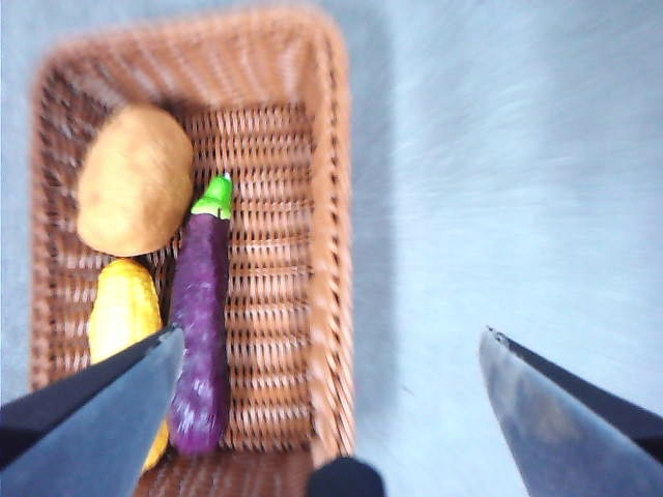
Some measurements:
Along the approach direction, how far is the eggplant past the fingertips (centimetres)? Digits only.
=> 11.6
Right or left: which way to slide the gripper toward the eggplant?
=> left
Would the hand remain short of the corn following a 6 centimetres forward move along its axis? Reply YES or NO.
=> YES.
